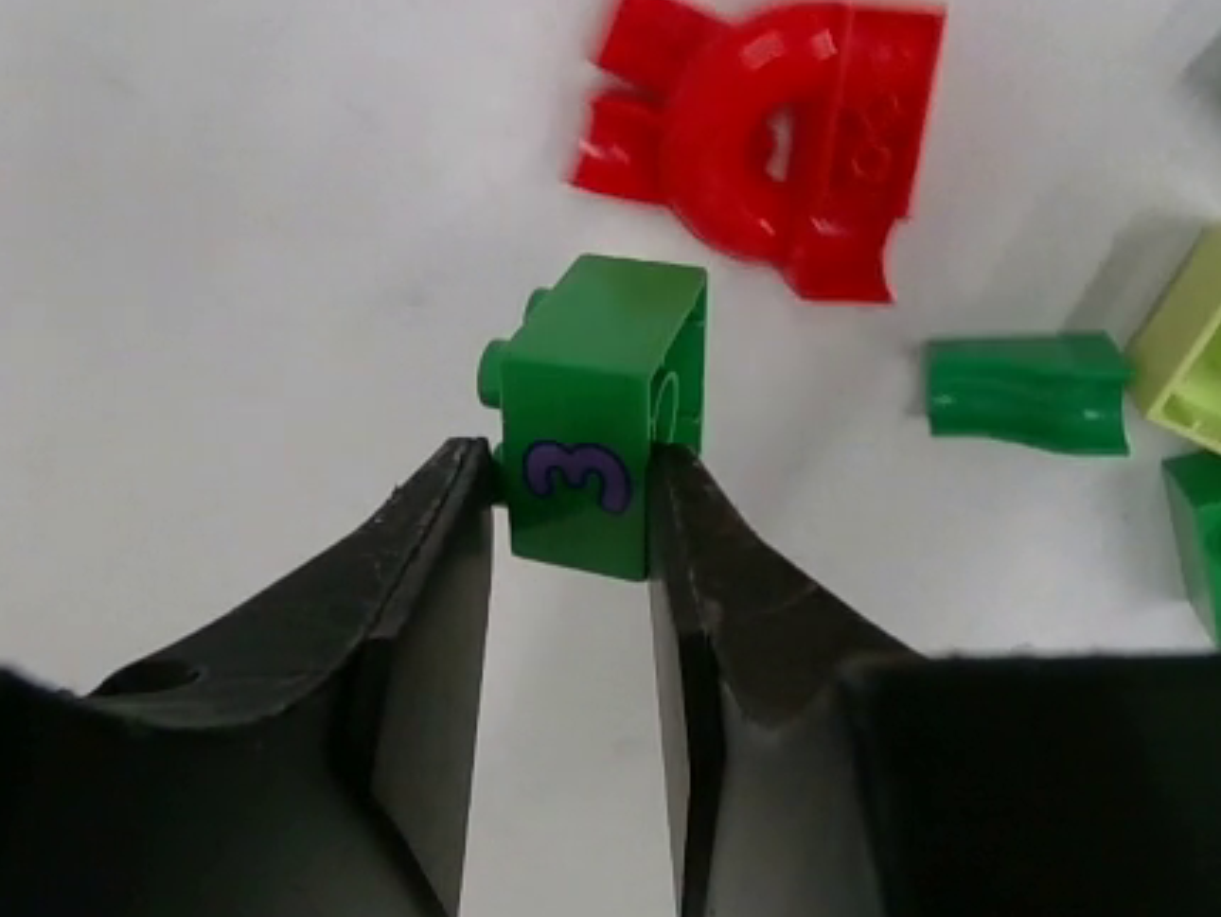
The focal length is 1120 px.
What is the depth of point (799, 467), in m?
0.215
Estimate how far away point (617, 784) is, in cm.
24.9
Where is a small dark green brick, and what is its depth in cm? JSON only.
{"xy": [603, 415], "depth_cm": 13.4}
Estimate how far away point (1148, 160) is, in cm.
18.6
